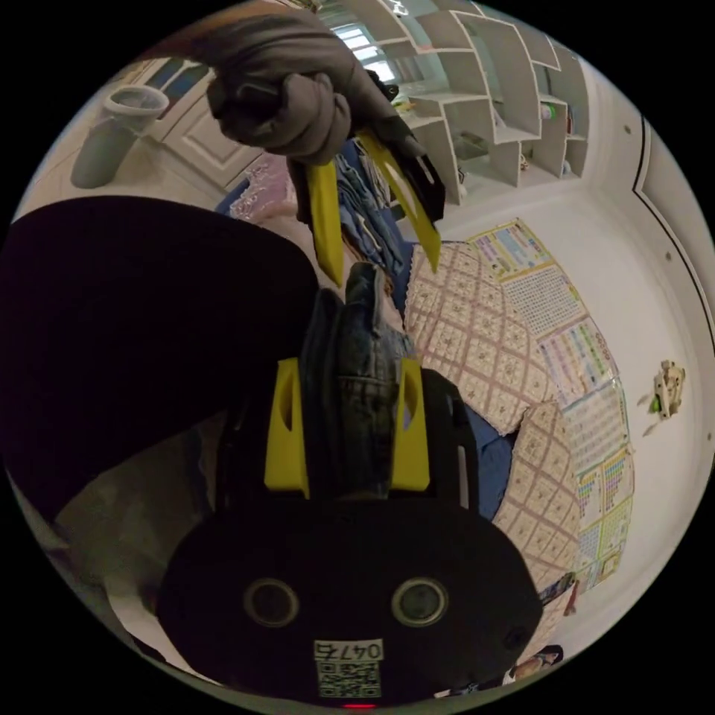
Prompt: I want to know how far the surface at (510, 247) is from the camera. Report lengths in inches. Answer in JSON.
Response: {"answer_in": 48.6}

Prompt: Camera distance of the surface at (447, 282), in inches? Answer in JSON.
Response: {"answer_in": 36.0}

Prompt: At what distance from the camera does the surface at (345, 210) appear, in inches? Answer in JSON.
Response: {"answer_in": 18.7}

Prompt: Order the surface at (370, 256) and the surface at (509, 365) by distance to the camera: which is closest? Answer in JSON.
Response: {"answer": "surface at (370, 256)"}

Prompt: How far is the surface at (424, 284) from me, looking through this camera, in inches? Answer in JSON.
Response: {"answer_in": 35.3}

Prompt: Camera-to-surface at (399, 268) range, in inches? Answer in JSON.
Response: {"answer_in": 29.9}

